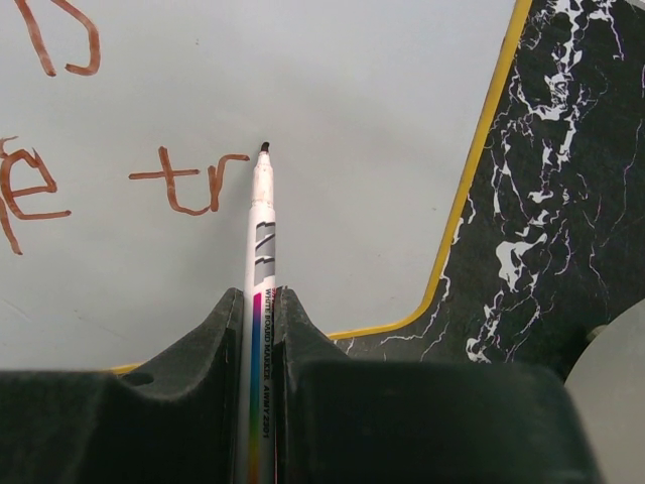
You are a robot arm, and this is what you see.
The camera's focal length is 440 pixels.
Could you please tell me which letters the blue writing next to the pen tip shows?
The writing next to the pen tip is reddish-brown rather than blue, and it shows the letters "tr".
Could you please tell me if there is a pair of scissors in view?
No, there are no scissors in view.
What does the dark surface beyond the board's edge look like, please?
Black marble with white veins
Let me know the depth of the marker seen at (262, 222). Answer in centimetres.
Maybe 15.0cm.
